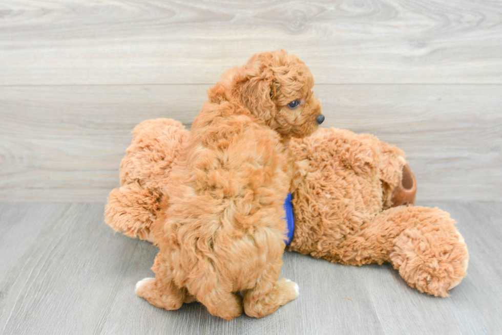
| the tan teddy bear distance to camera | 51.3 centimetres |
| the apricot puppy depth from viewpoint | 39.9 centimetres |
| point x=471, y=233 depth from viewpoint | 59.7 centimetres |
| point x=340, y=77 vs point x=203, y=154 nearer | point x=203, y=154 |
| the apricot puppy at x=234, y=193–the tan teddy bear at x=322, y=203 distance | 15.1 centimetres |
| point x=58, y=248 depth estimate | 57.8 centimetres |
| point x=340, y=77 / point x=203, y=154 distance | 25.9 centimetres |
